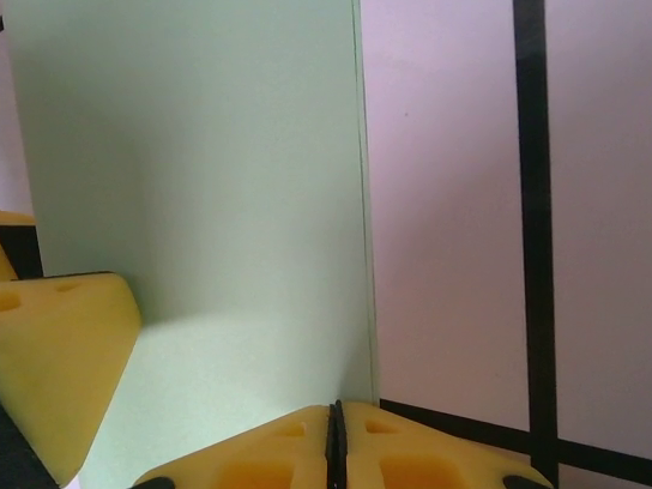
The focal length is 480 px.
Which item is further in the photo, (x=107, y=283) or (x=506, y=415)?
(x=107, y=283)

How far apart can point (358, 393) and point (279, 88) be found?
60mm

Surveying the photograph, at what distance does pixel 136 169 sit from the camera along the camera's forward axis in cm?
11.4

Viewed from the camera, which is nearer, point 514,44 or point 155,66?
point 514,44

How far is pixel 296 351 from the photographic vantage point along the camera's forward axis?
97 mm

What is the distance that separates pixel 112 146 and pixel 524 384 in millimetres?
106

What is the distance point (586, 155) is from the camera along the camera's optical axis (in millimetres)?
60

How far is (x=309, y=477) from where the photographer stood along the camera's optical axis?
63mm

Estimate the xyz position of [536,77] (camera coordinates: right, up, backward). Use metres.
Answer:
(0.028, 0.022, -0.062)

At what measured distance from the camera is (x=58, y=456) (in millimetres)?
86

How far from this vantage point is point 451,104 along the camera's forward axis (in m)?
0.070

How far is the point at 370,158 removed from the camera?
81 mm

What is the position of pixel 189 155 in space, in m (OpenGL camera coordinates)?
(-0.029, 0.019, -0.103)

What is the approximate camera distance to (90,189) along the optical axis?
0.126 metres

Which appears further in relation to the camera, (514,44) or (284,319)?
(284,319)

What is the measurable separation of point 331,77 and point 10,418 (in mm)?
79

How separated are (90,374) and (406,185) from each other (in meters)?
0.073

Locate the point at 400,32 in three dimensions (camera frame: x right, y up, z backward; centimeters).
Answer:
(1.2, 3.3, -7.4)

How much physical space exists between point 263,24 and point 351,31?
0.063 feet

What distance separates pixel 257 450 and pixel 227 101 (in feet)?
0.214

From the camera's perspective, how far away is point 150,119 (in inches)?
4.26
